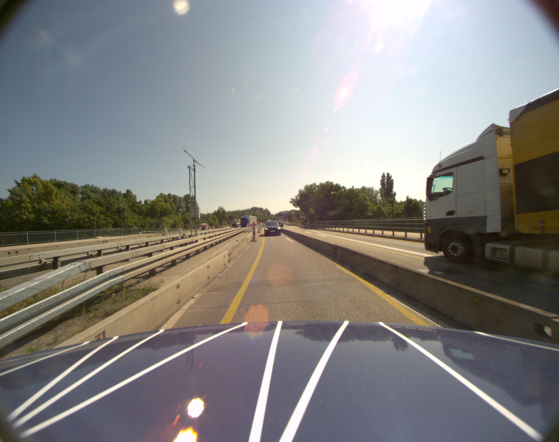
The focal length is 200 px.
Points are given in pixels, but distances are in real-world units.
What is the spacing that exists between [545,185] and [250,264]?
26.2 ft

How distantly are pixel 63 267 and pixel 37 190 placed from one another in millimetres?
40558

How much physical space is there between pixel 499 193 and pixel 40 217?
45289mm

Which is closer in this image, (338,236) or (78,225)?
(338,236)

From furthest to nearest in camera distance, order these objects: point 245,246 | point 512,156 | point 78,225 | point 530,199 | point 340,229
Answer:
point 78,225
point 340,229
point 245,246
point 512,156
point 530,199

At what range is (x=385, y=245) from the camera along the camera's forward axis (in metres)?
10.7

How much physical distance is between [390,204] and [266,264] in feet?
128

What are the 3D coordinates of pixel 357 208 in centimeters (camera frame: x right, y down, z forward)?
(1358, -262, 3480)

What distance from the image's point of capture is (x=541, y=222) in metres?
4.11

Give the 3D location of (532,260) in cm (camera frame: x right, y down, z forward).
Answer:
(559, 83, 435)

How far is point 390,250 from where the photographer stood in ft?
29.9

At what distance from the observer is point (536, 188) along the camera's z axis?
415 cm

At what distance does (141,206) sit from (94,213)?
1016 inches

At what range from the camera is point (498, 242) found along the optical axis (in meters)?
5.41

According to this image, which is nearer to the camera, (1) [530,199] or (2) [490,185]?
(1) [530,199]

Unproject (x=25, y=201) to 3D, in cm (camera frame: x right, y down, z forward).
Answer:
(-3647, -317, 2801)

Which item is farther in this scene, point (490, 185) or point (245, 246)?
point (245, 246)

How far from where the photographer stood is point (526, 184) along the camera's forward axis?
4300 millimetres

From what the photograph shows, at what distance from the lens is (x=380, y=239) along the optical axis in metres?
13.8

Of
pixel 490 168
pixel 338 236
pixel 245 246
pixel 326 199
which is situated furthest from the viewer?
pixel 326 199

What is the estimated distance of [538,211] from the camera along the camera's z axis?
163 inches

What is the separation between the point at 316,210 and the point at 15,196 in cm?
5280

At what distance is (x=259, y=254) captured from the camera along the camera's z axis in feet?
33.2
